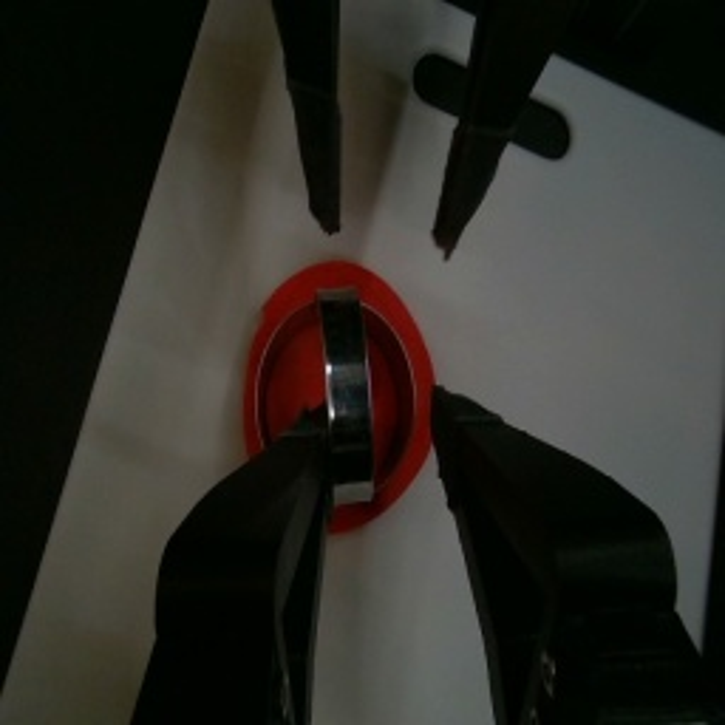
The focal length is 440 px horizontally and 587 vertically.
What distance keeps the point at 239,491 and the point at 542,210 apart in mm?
186

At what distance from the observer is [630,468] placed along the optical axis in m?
0.209

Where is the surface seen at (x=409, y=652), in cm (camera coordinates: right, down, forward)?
(2.0, 9.2, 18.6)

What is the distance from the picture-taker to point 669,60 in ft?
0.763

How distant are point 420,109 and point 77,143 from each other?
153 millimetres

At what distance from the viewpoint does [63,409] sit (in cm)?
17.6

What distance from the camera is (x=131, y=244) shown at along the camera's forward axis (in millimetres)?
186

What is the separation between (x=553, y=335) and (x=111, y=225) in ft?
0.660

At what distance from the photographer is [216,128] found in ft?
0.644

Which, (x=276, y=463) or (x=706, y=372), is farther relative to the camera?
(x=706, y=372)

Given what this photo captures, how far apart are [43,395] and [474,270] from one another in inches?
7.38

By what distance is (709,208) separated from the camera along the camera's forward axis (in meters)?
0.230

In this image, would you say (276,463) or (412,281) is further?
(412,281)

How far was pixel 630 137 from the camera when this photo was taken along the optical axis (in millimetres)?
227

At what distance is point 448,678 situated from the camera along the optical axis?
0.187 m

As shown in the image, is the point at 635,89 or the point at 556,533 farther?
the point at 635,89

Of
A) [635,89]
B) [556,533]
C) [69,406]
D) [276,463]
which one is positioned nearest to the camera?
[556,533]

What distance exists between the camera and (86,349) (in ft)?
0.589

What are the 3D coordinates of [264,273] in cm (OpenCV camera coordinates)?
(-4.2, -2.9, 19.3)

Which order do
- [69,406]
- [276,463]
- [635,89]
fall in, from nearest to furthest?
[276,463] < [69,406] < [635,89]

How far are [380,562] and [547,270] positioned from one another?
129 millimetres

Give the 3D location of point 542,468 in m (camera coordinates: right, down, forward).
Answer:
(0.037, 0.016, 0.090)
